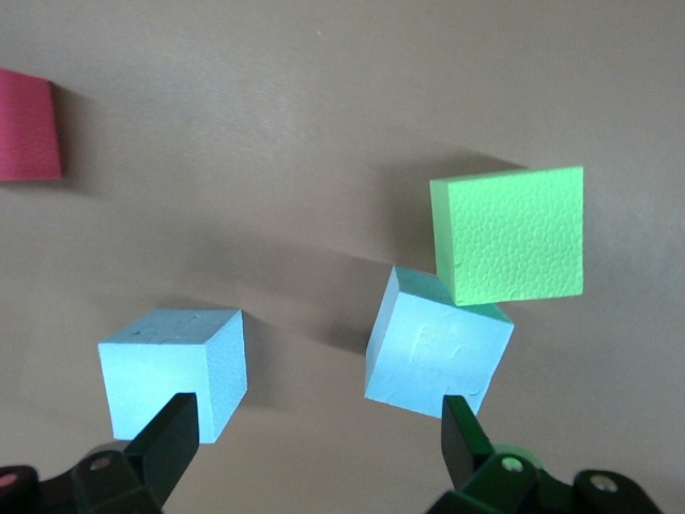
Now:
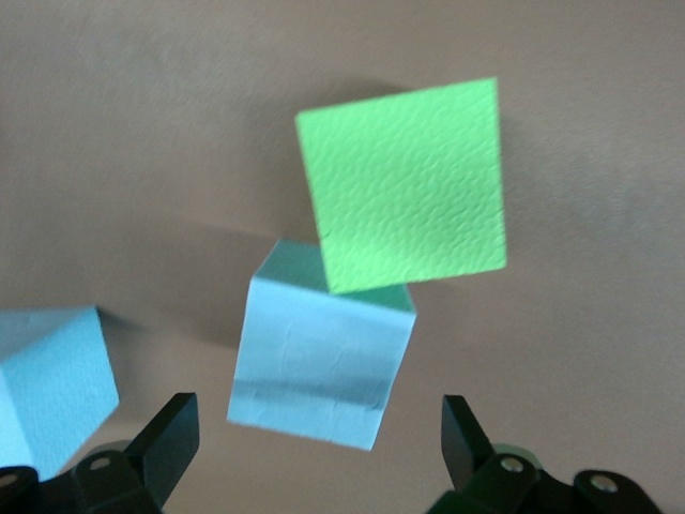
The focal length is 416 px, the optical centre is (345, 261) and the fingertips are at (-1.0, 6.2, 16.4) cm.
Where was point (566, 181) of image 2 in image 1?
[618, 233]
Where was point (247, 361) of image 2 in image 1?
[387, 352]
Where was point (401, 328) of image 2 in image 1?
[503, 334]
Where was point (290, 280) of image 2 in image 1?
[423, 294]
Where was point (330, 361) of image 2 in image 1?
[448, 356]
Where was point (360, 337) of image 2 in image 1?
[472, 339]
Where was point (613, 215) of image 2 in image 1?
[655, 262]
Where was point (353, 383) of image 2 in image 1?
[463, 374]
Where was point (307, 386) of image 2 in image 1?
[429, 373]
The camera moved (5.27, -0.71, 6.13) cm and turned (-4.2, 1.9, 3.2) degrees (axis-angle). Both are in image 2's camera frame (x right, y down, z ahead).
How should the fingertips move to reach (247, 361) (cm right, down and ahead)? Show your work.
Match in image 1: (387, 352)
Lens distortion: small
With the camera's turn undone = (387, 352) rotated by (4.2, -1.9, -3.2) degrees = (377, 318)
Parallax in x = 377 − 247 = 130 px
Pixels from centre = 377 − 345 = 32 px
Depth = (focal length × move right − pixels from centre × move ahead) ÷ parallax = (416 × 5.27 − 32 × 6.13) ÷ 130 = (2192.32 − 196.16) ÷ 130 = 1996.16 ÷ 130 = 15.4 cm
Right of the camera = (x − centre x) × depth ÷ focal length = (247 − 345) × 15.4 ÷ 416 = -3.6 cm
Down from the camera = (y − centre y) × depth ÷ focal length = (361 − 261) × 15.4 ÷ 416 = 3.7 cm
Offset = (right, down, depth) − fingertips = (-3.6, 3.7, 15.4) − (-1.0, 6.2, 16.4) = (-2.6, -2.5, -1.0) cm
If I closed now, would that point be between the fingertips? no
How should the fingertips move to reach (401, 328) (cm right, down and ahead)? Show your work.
Match in image 1: (503, 334)
Lens distortion: small
With the camera's turn undone = (503, 334) rotated by (4.2, -1.9, -3.2) degrees = (489, 294)
Parallax in x = 489 − 401 = 88 px
Pixels from centre = 489 − 345 = 144 px
Depth = (focal length × move right − pixels from centre × move ahead) ÷ parallax = (416 × 5.27 − 144 × 6.13) ÷ 88 = (2192.32 − 882.72) ÷ 88 = 1309.6 ÷ 88 = 14.9 cm
Right of the camera = (x − centre x) × depth ÷ focal length = (401 − 345) × 14.9 ÷ 416 = 2.0 cm
Down from the camera = (y − centre y) × depth ÷ focal length = (328 − 261) × 14.9 ÷ 416 = 2.4 cm
Offset = (right, down, depth) − fingertips = (2.0, 2.4, 14.9) − (-1.0, 6.2, 16.4) = (3.0, -3.8, -1.5) cm
If I closed now, would that point be between the fingertips? no
